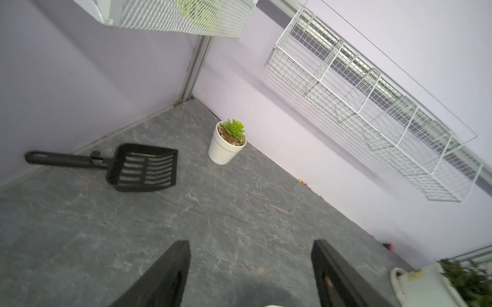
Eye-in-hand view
required lateral move for the black slotted scoop at (143, 169)	Left.
the black slotted scoop at (143, 169) approach depth from fingertips	245 millimetres.
